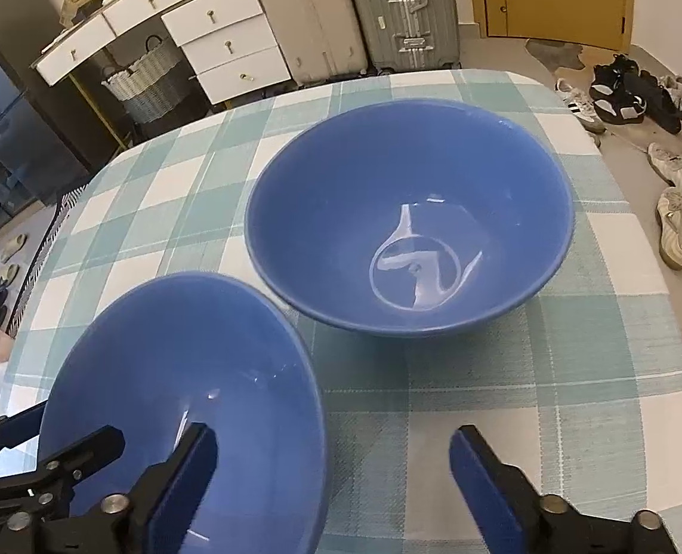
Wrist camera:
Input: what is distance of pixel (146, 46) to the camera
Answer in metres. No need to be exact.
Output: 1.39m or so.
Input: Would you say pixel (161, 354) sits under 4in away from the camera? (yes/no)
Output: no
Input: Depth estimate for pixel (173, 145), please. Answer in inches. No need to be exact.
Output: Its depth is about 20in.
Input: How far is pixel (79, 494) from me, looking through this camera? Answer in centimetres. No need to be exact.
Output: It's about 15cm away.
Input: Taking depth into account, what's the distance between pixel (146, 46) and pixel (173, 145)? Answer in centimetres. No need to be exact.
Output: 150cm
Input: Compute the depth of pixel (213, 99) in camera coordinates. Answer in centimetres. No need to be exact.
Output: 150cm from the camera.
